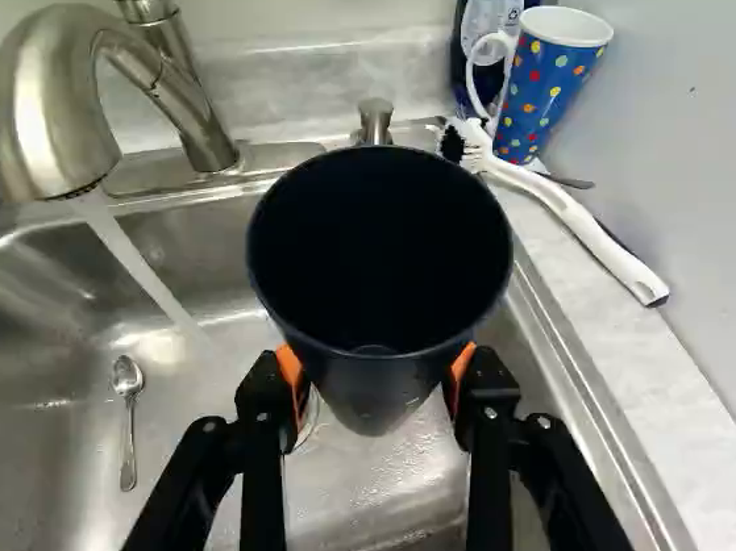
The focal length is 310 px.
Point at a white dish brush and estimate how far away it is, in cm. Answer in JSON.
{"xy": [464, 143], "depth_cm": 34.7}
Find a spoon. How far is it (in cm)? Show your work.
Location: (128, 378)
Opposite edges: (127, 355), (127, 491)
Size in the image = 491 - 355 = 136 px
True size ≈ 17.2 cm
Distance from the camera = focal length × true size / size in the image = 310 × 17.2 / 136 = 39.2 cm
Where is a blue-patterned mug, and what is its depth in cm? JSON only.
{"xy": [561, 42], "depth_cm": 27.8}
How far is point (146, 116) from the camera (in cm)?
38.3
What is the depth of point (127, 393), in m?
0.432
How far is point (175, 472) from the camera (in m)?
0.102
